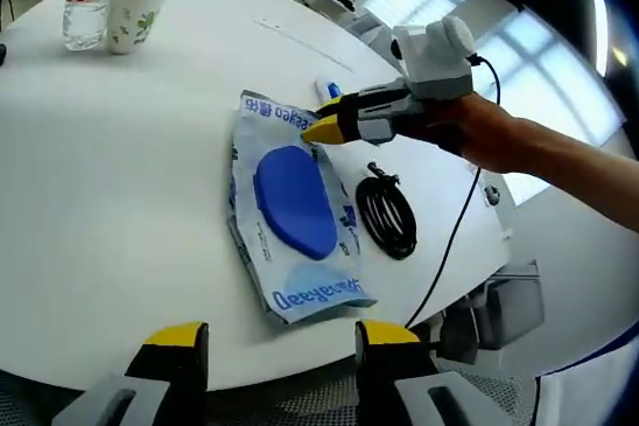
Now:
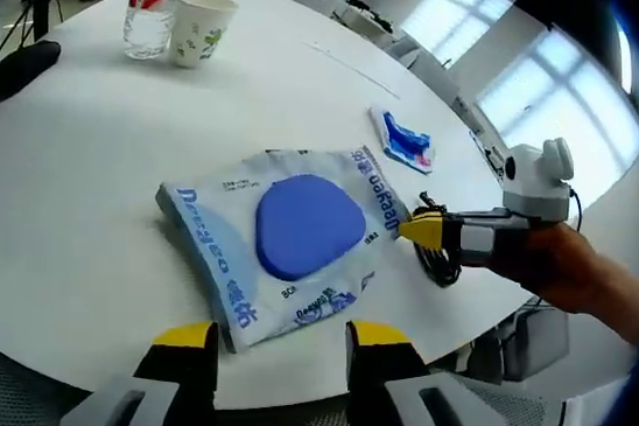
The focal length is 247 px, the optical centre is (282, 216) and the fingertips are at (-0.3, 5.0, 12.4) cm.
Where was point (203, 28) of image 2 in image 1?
[135, 13]
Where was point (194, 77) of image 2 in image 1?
[130, 62]
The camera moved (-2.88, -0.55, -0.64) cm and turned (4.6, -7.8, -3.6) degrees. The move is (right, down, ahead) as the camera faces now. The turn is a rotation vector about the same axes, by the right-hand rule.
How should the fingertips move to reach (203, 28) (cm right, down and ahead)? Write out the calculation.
In image 1: (135, 13)
Lens distortion: too large to triangulate
Depth by eye ≈ 17.8 cm
Right of the camera ≈ -7.7 cm
Down from the camera ≈ -18.1 cm
Offset = (right, down, depth) - fingertips = (-7.7, -18.1, 17.8) - (-0.3, 5.0, 12.4) = (-7.4, -23.1, 5.4) cm
Between the fingers? no
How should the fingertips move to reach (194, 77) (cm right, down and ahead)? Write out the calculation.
In image 1: (130, 62)
Lens distortion: too large to triangulate
Depth by eye ≈ 21.9 cm
Right of the camera ≈ -9.4 cm
Down from the camera ≈ -14.6 cm
Offset = (right, down, depth) - fingertips = (-9.4, -14.6, 21.9) - (-0.3, 5.0, 12.4) = (-9.1, -19.6, 9.5) cm
Between the fingers? no
